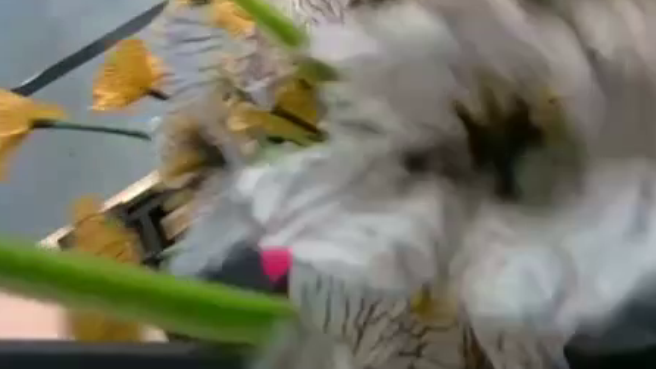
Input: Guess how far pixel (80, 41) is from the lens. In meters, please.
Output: 1.919
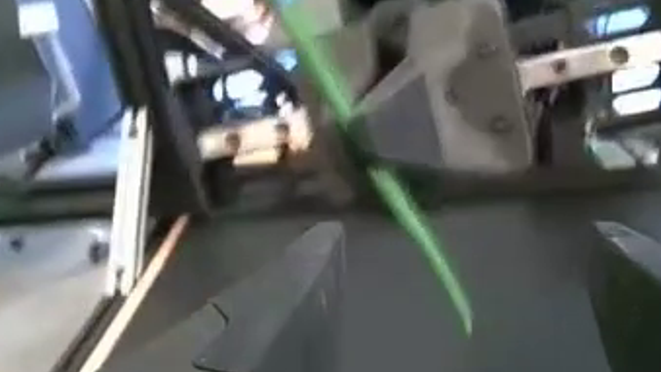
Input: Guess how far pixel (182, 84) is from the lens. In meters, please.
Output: 0.574
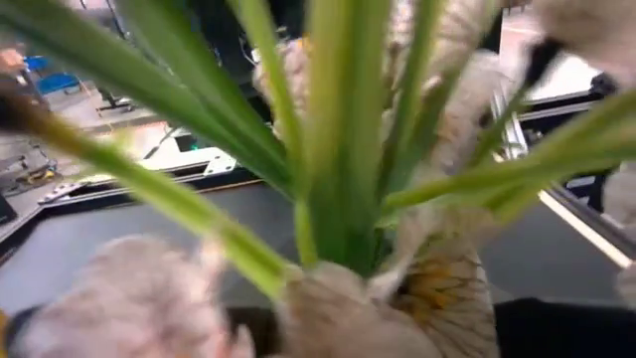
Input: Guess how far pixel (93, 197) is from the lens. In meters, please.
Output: 0.540
